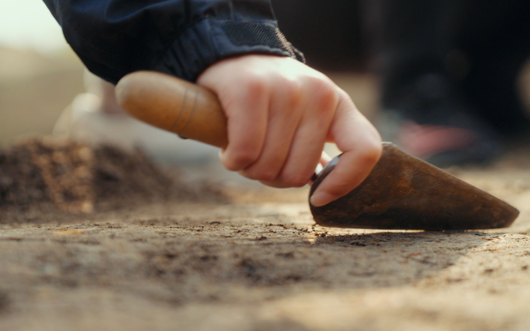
- distance from the tapered wooden handle at (174, 106) to the trowel at (364, 204): 13.4 centimetres
- the tapered wooden handle at (174, 106) est. width: 2.9 centimetres
- the tapered wooden handle at (174, 106) camera range: 38.2 centimetres
- lens-to-trowel distance: 43.1 centimetres
